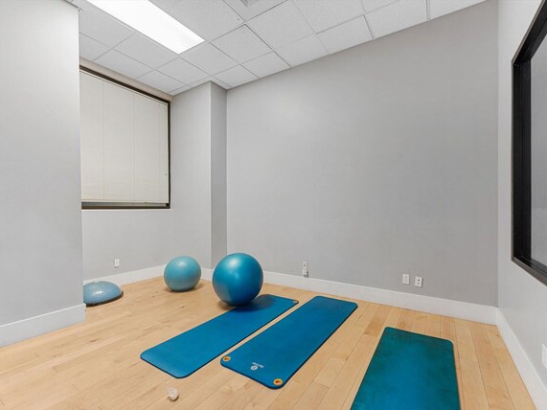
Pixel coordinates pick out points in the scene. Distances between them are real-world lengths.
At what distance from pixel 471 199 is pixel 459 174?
26 cm

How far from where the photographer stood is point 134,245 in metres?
4.01

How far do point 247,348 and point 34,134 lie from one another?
2.52m

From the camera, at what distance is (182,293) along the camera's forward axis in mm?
3476

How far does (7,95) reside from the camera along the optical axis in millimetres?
2229

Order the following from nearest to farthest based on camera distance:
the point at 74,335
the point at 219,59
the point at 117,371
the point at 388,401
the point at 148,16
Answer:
the point at 388,401 → the point at 117,371 → the point at 74,335 → the point at 148,16 → the point at 219,59

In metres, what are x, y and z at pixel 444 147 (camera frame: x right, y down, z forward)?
(1.70, -0.58, 2.62)

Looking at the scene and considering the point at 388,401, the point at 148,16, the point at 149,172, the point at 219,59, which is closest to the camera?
the point at 388,401

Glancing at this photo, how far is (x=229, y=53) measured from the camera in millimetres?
3313

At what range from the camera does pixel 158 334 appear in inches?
92.4

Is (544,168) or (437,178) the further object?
(437,178)

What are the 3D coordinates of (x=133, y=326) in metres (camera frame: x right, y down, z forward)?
(-1.29, 1.12, 2.54)

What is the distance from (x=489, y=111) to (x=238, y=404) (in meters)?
3.09

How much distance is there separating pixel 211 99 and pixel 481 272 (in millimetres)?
4000

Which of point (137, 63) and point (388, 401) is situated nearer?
point (388, 401)

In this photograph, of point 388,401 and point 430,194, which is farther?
point 430,194

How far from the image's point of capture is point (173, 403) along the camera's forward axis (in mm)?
1519

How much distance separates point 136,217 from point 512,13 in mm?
4669

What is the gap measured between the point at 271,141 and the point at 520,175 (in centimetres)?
277

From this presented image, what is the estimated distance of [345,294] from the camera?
10.6 feet

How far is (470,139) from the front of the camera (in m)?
2.50

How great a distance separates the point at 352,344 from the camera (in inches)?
83.2

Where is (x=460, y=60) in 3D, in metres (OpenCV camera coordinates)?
(1.82, -1.40, 2.56)
